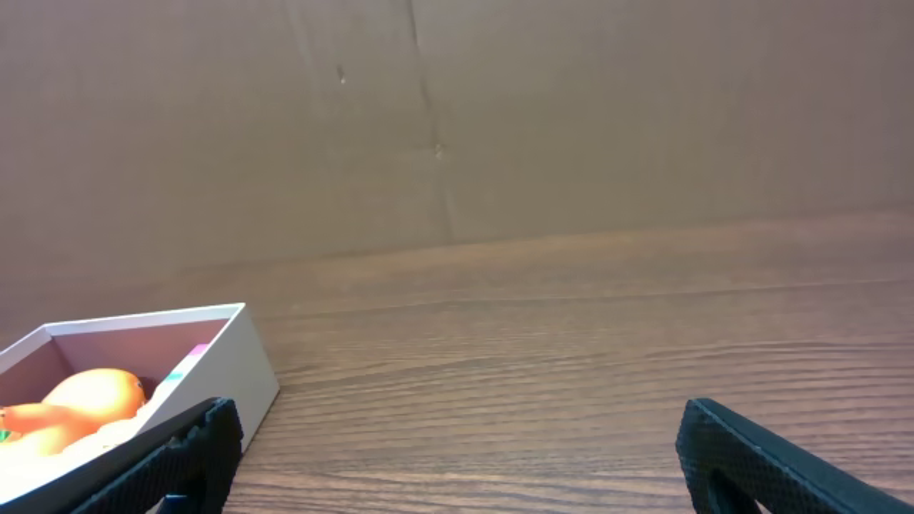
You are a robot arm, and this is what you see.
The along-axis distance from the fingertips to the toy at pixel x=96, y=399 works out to 20.2 cm.
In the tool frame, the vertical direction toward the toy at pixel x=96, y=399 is down.
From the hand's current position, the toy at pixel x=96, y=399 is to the left.
